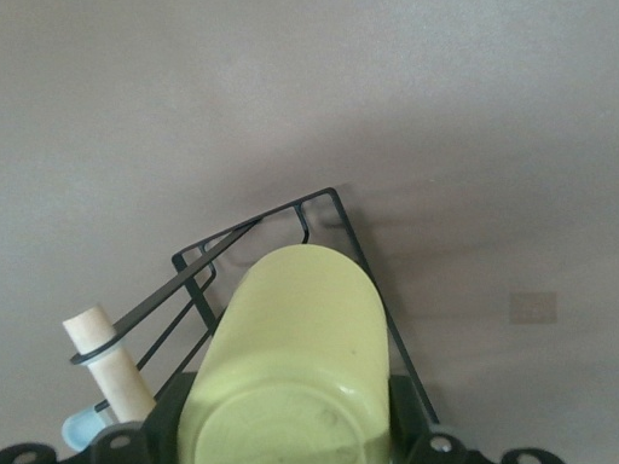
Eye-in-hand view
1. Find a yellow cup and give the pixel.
(289, 383)
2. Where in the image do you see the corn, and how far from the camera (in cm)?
I don't see any corn in this image.
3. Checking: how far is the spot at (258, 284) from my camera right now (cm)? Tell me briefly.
The estimated depth of the spot at (258, 284) from the camera is 17.4cm.
